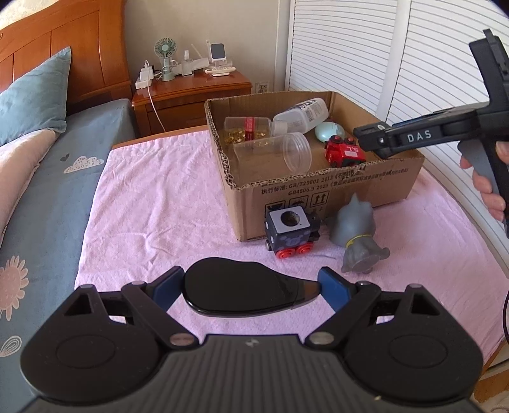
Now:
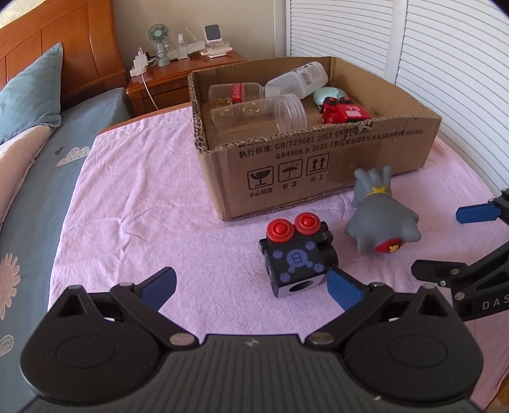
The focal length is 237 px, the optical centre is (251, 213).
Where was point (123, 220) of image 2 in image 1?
[148, 235]
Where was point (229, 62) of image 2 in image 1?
[233, 83]
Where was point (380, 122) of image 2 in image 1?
[372, 166]
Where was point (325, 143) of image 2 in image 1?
[326, 183]
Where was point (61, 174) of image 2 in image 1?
[68, 181]
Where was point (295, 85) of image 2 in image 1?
[299, 121]
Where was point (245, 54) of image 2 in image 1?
[247, 73]
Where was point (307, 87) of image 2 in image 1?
[310, 123]
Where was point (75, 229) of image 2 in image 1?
[99, 240]
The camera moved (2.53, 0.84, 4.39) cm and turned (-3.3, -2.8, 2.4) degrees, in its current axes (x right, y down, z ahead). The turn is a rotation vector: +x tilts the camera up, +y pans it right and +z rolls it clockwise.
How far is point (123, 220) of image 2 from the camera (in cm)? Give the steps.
In image 1: (148, 235)
Lens distortion: too large to triangulate
Estimated depth ≈ 21.5 cm
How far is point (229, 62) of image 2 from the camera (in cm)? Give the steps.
In image 1: (233, 83)
Lens distortion: too large to triangulate
Estimated depth ≈ 74.3 cm
